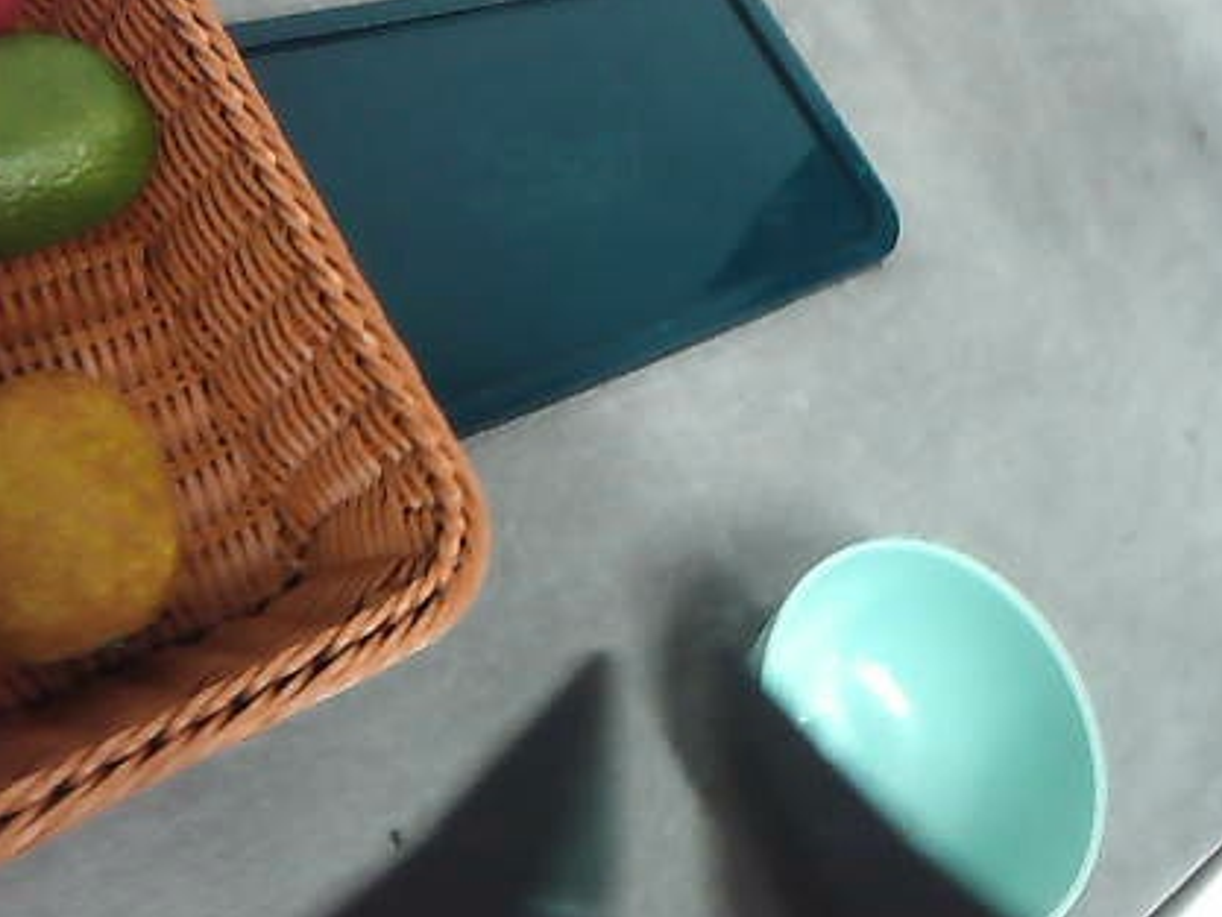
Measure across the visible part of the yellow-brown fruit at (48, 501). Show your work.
Actual span: about 6.8 cm
Edge pixels: (19, 379), (85, 653)
Span in pixels = sqrt((85 - 19)^2 + (653 - 379)^2) = 282 px
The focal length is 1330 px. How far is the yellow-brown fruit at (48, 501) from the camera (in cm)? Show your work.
Distance = focal length * actual span / span in pixels = 1330 * 6.8 / 282 = 32.1 cm
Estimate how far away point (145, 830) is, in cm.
34.1
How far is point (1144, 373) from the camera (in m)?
0.602
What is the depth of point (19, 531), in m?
0.307
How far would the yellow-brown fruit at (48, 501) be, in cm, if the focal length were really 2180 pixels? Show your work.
Distance = focal length * actual span / span in pixels = 2180 * 6.8 / 282 = 52.6 cm
